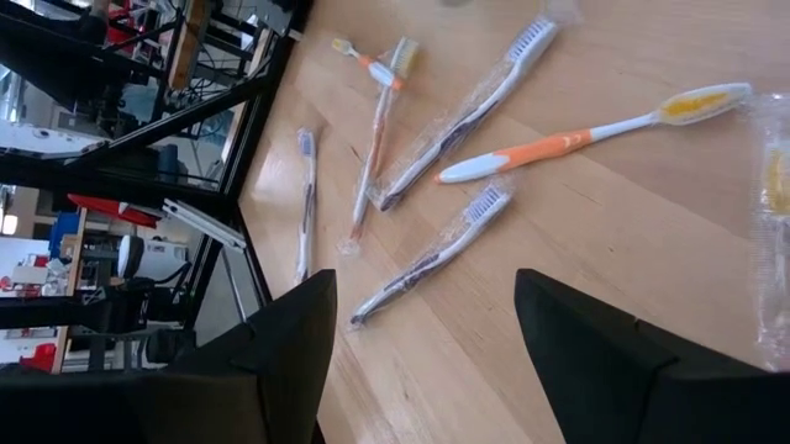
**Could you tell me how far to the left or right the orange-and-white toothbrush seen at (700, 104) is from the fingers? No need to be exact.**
12cm to the right

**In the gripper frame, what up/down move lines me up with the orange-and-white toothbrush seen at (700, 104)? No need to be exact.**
4cm up

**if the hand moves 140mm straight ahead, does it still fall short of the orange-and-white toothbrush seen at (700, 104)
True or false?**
false

